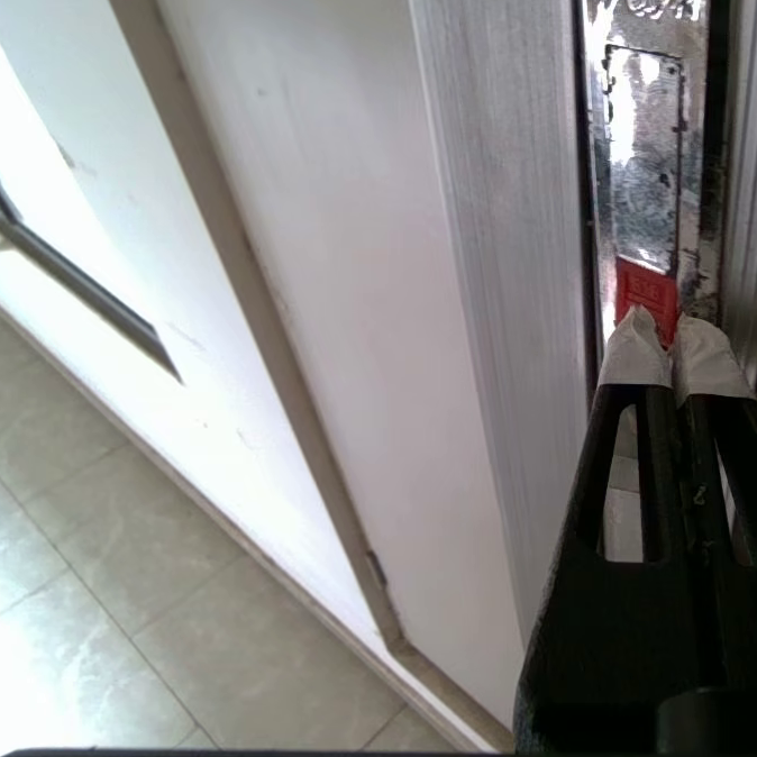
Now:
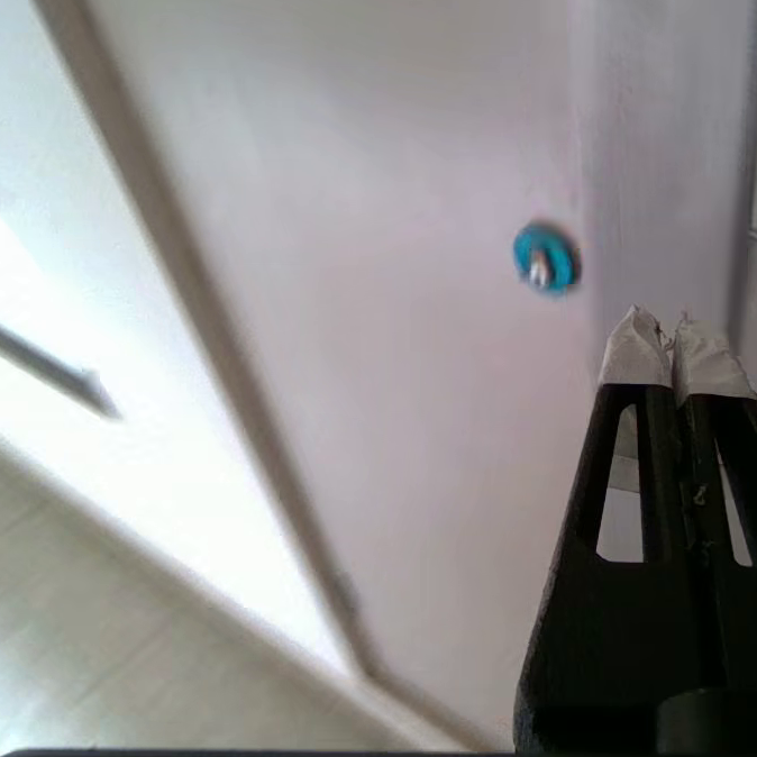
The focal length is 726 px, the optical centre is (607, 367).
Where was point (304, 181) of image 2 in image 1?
[342, 182]
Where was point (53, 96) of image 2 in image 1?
[128, 81]
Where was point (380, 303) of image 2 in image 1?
[408, 304]
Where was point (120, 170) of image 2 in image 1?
[184, 154]
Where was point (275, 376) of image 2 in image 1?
[316, 359]
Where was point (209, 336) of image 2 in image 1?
[259, 315]
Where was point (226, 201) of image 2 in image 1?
[274, 193]
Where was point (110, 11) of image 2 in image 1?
[176, 9]
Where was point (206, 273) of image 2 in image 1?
[256, 257]
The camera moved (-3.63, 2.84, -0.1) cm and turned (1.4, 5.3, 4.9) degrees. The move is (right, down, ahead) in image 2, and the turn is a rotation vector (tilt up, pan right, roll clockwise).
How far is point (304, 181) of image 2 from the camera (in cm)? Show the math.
In image 1: (342, 182)
Lens distortion: small
Corrected for the turn = (342, 182) rotated by (-1.4, -5.3, -4.9) degrees = (250, 221)
Disparity in x = 250 − 304 = -54 px
Pixels from centre = 250 − 607 = -357 px
Depth = (focal length × move right − pixels from centre × move ahead) ÷ disparity = (726 × (-3.63) − (-357) × (-0.1)) ÷ (-54) = (-2635.38 − 35.7) ÷ (-54) = -2671.08 ÷ (-54) = 49.5 cm
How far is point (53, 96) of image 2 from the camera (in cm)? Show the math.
In image 1: (128, 81)
Lens distortion: too large to triangulate
Depth by eye ≈ 59.2 cm
